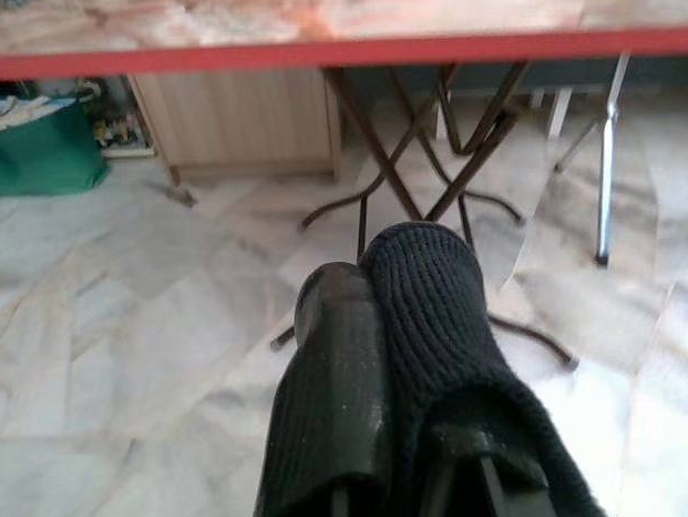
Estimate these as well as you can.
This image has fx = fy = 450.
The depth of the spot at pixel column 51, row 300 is 1.111 m.
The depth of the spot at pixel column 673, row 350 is 0.935 m.
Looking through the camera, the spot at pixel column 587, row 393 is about 0.874 m away.
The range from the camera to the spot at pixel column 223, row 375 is 0.926 m.
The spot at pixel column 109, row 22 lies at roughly 0.330 m from the camera.
